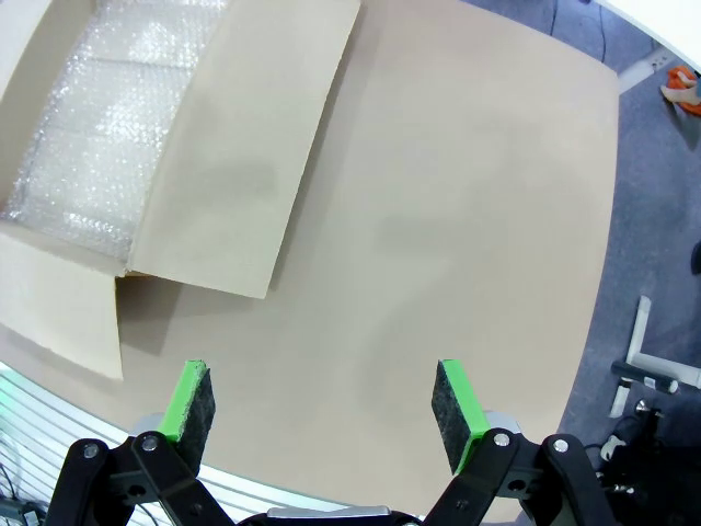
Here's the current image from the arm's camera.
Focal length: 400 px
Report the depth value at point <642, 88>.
~1.288 meters

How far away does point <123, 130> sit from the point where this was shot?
~0.378 meters

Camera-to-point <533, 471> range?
~0.099 meters

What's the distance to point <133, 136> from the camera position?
~0.379 meters

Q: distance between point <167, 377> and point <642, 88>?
~1.980 meters

